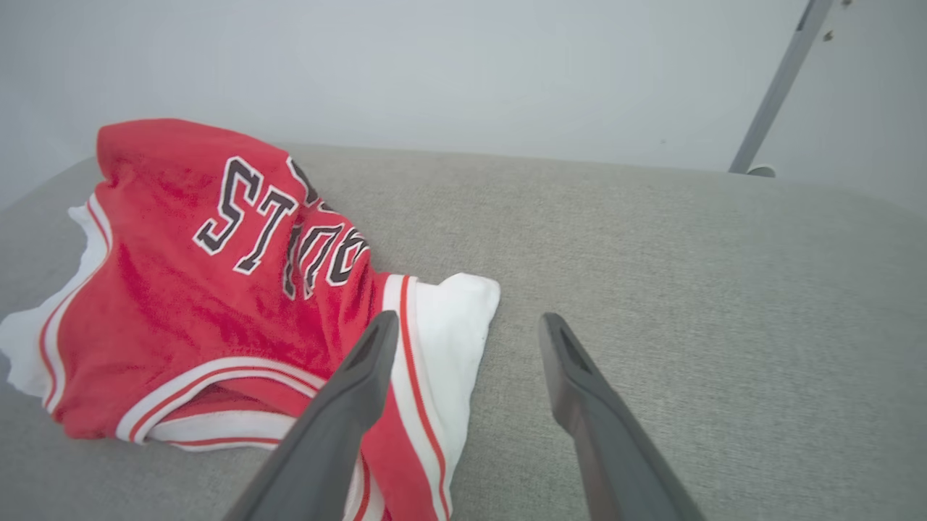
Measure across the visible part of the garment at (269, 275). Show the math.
Actual size ≈ 17.5 cm
Opposite edges: (216, 449), (301, 171)
Size in pixels = √((301 − 216)² + (449 − 171)²) = 291 px
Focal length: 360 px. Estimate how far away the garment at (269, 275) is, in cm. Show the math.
Depth = focal length × actual size / size in pixels = 360 × 17.5 / 291 = 21.6 cm
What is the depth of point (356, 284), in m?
0.20
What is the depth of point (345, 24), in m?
0.47
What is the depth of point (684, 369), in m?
0.20
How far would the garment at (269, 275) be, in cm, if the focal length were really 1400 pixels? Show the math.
Depth = focal length × actual size / size in pixels = 1400 × 17.5 / 291 = 84.2 cm
